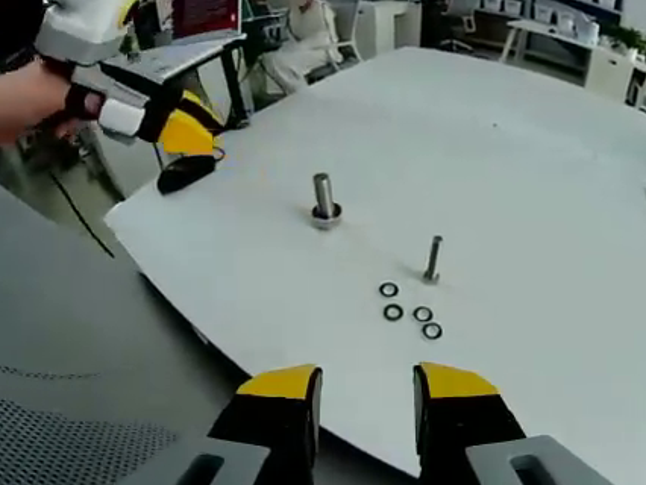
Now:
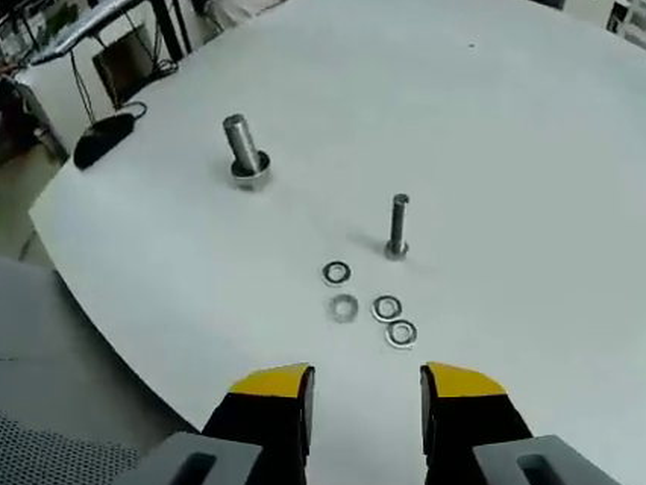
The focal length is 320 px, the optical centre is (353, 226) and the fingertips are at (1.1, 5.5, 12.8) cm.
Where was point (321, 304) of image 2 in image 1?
[376, 309]
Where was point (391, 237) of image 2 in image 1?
[428, 267]
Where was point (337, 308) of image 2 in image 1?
[388, 312]
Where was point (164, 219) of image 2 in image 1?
[252, 243]
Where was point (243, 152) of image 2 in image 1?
[324, 201]
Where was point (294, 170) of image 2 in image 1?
[359, 213]
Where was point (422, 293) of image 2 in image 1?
[447, 306]
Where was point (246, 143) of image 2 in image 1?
[327, 195]
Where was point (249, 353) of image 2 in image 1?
[316, 347]
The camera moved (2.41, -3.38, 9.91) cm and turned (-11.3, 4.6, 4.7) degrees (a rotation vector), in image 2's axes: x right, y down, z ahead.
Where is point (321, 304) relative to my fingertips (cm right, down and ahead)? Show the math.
Same point in image 1: (376, 309)
Lens distortion: small
Without the rotation = (376, 309) rotated by (11.3, -4.6, -4.7) degrees = (354, 243)
Disparity in y = 243 - 304 = -61 px
Pixels from centre = 243 - 226 = 17 px
Depth = (focal length · move down - pixels from centre · move ahead) / disparity = (320 · (-3.38) - 17 · 9.91) / (-61) = (-1081.6 - 168.47) / (-61) = -1250.07 / (-61) = 20.5 cm
Right of the camera = (x - centre x) · depth / focal length = (321 - 353) · 20.5 / 320 = -2.0 cm
Down from the camera = (y - centre y) · depth / focal length = (304 - 226) · 20.5 / 320 = 5.0 cm
Offset = (right, down, depth) - fingertips = (-2.0, 5.0, 20.5) - (1.1, 5.5, 12.8) = (-3.1, -0.5, 7.7) cm
If I closed now, would that point be between the fingertips? no
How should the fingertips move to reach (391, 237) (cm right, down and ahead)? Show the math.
Same point in image 1: (428, 267)
Lens distortion: small
Without the rotation = (428, 267) rotated by (11.3, -4.6, -4.7) degrees = (402, 198)
Disparity in y = 198 - 237 = -39 px
Pixels from centre = 198 - 226 = -28 px
Depth = (focal length · move down - pixels from centre · move ahead) / disparity = (320 · (-3.38) - (-28) · 9.91) / (-39) = (-1081.6 - (-277.48)) / (-39) = -804.12 / (-39) = 20.6 cm
Right of the camera = (x - centre x) · depth / focal length = (391 - 353) · 20.6 / 320 = 2.4 cm
Down from the camera = (y - centre y) · depth / focal length = (237 - 226) · 20.6 / 320 = 0.7 cm
Offset = (right, down, depth) - fingertips = (2.4, 0.7, 20.6) - (1.1, 5.5, 12.8) = (1.3, -4.8, 7.8) cm
If I closed now, would that point be between the fingertips? no
